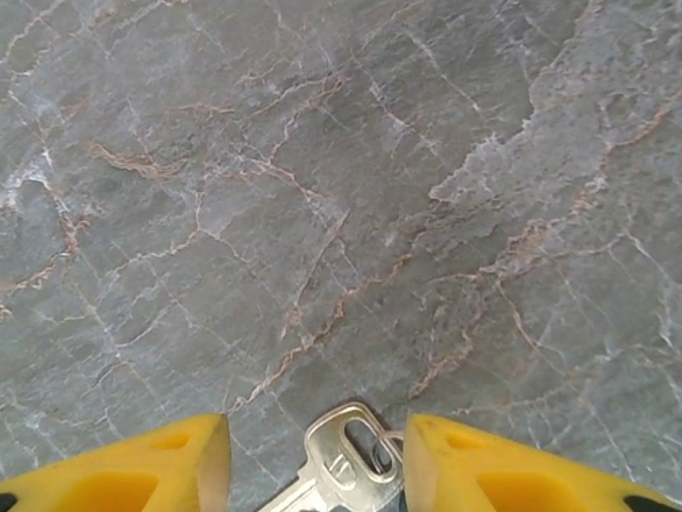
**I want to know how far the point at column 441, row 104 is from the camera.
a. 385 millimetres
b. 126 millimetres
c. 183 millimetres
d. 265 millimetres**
b

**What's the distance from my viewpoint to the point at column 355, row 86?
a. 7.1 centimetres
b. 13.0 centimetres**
b

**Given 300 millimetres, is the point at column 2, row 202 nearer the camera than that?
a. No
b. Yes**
b

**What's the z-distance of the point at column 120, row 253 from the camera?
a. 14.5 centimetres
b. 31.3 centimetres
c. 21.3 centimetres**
a

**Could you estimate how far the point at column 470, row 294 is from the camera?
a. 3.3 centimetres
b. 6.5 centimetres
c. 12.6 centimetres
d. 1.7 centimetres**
c

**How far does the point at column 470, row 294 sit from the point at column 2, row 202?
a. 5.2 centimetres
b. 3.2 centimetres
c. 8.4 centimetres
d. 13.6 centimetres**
d

